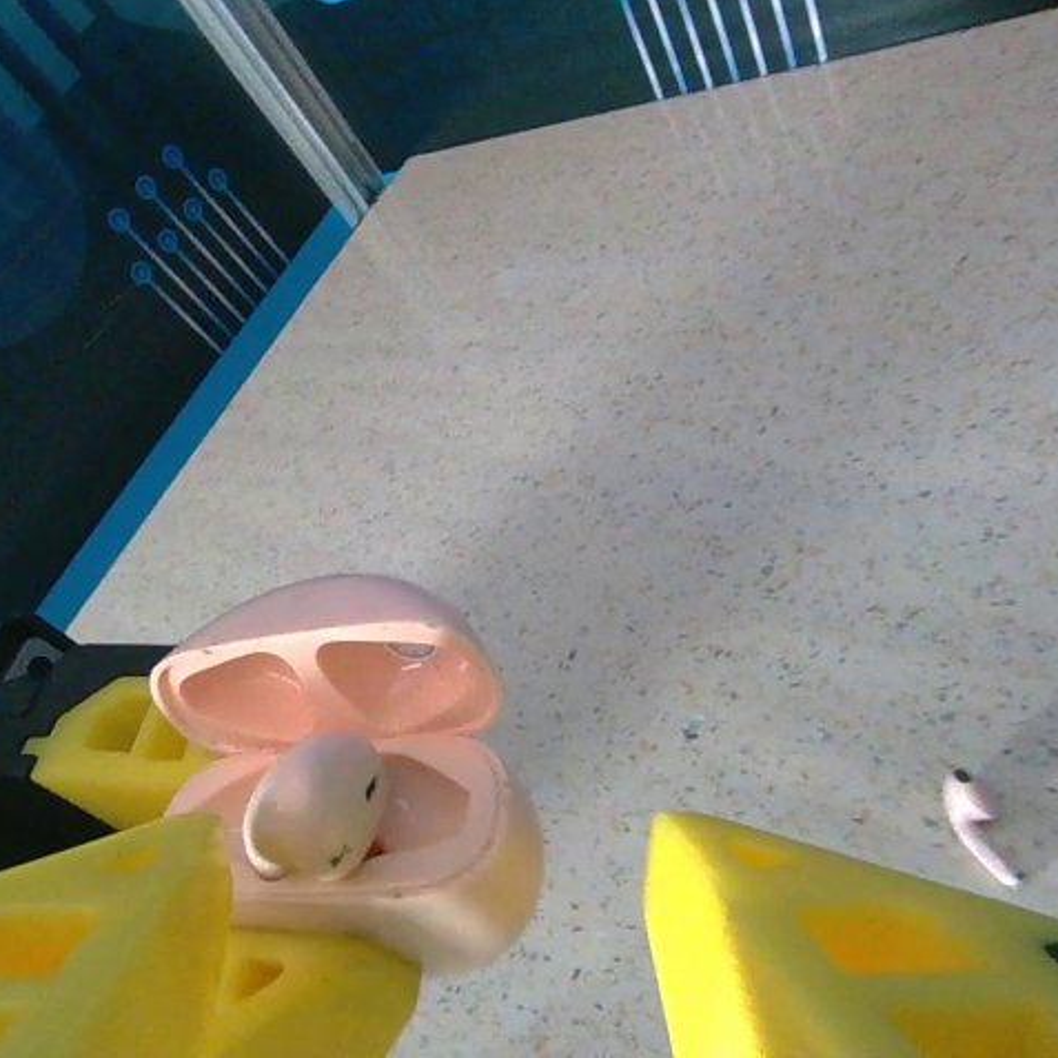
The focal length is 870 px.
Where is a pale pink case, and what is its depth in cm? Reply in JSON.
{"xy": [371, 657], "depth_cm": 10.7}
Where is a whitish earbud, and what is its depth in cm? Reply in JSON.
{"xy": [313, 815], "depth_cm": 9.4}
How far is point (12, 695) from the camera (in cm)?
14.8
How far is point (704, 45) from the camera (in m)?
0.550
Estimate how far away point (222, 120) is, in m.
0.744
